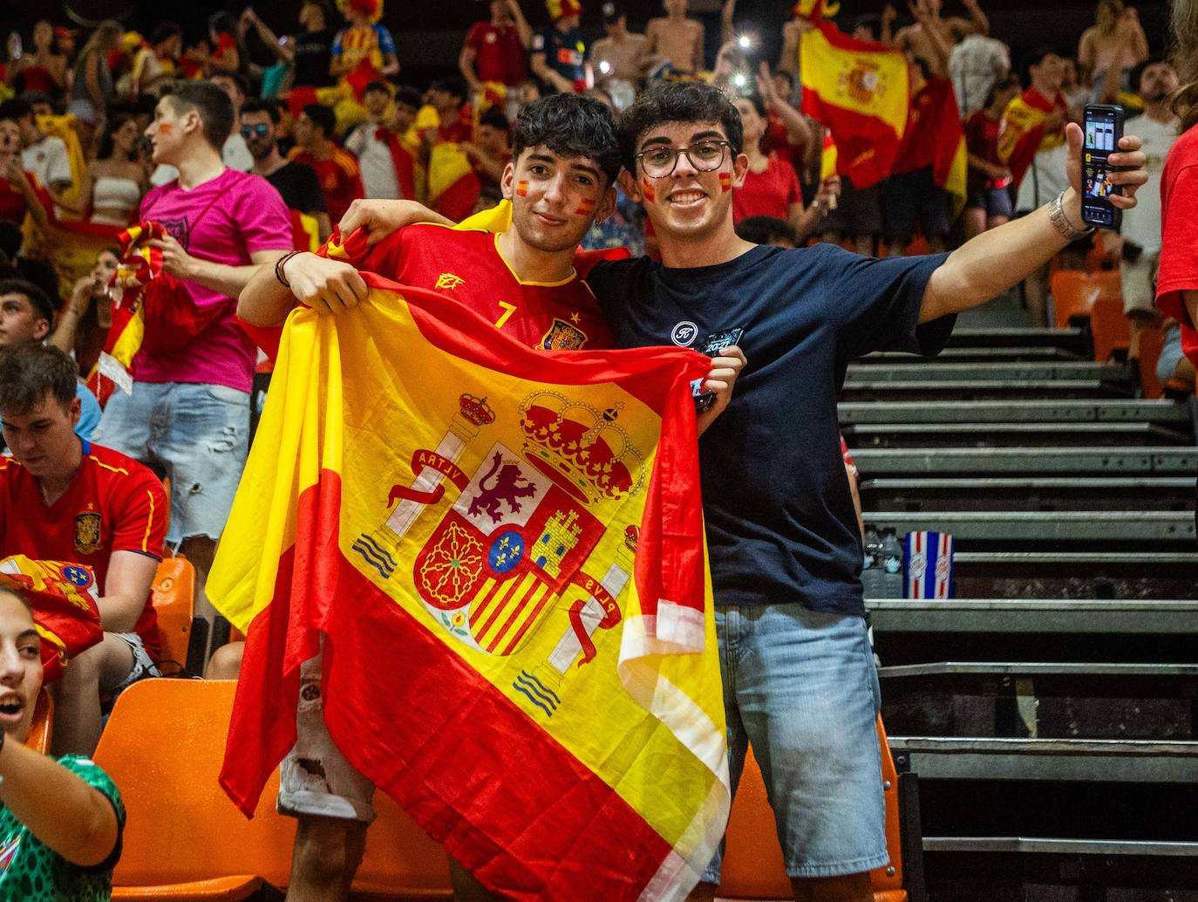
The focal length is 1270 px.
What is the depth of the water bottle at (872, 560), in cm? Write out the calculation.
Opposite edges: (870, 529), (873, 598)
True size: about 23.3 cm
Apparent size = sqrt((873 - 870)^2 + (598 - 529)^2) = 69 px
Distance from the camera = focal length * true size / apparent size = 1270 * 23.3 / 69 = 428.9 cm
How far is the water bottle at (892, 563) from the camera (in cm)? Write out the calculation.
Opposite edges: (890, 528), (894, 598)
True size: about 23.6 cm
Apparent size = sqrt((894 - 890)^2 + (598 - 528)^2) = 70 px
Distance from the camera = focal length * true size / apparent size = 1270 * 23.6 / 70 = 428.2 cm
